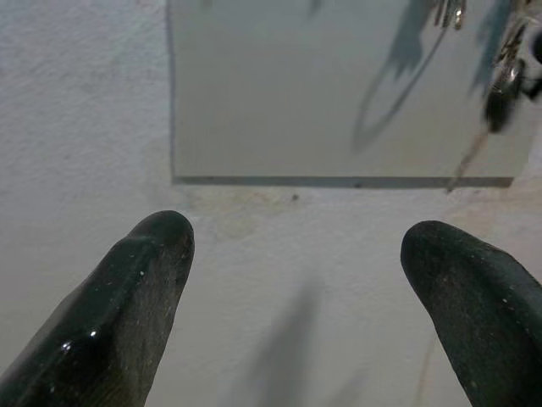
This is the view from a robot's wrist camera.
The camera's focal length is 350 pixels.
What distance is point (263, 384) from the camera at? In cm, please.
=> 36 cm
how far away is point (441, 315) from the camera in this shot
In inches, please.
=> 3 in
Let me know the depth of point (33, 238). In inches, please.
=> 10 in
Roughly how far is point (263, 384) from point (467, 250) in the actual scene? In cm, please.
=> 34 cm
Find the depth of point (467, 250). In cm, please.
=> 8 cm
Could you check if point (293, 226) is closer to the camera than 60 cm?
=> yes
